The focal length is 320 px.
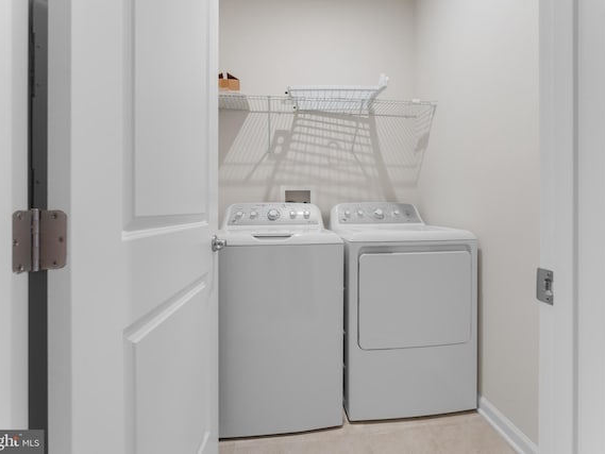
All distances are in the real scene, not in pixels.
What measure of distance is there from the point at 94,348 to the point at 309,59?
2.26 metres

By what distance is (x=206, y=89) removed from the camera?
1098 mm

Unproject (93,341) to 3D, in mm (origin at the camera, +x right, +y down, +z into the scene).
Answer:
(-334, 184, 526)

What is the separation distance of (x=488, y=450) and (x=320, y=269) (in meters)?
1.10

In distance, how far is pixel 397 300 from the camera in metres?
1.57

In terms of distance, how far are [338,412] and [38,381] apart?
1.39m

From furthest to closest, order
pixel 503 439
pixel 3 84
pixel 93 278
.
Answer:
pixel 503 439
pixel 93 278
pixel 3 84

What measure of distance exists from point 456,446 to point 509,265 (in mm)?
859

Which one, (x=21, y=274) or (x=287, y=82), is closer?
(x=21, y=274)

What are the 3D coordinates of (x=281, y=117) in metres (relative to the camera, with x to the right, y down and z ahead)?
(-0.15, -0.77, 2.28)

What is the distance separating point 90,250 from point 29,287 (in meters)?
0.09

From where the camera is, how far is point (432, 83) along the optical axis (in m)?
2.14

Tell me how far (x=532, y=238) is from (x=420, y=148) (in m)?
1.17

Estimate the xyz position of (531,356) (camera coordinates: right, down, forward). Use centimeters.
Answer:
(96, 54, 133)

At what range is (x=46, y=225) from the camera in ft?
1.49

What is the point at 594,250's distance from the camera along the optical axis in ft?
1.54

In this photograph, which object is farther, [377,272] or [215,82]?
[377,272]

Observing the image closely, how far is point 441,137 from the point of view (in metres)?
2.02

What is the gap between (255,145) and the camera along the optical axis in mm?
2269

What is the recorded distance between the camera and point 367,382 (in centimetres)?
158

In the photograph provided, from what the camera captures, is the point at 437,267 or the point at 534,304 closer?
the point at 534,304

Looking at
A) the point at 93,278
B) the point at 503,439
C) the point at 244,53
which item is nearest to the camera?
the point at 93,278

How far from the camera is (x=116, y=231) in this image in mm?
584
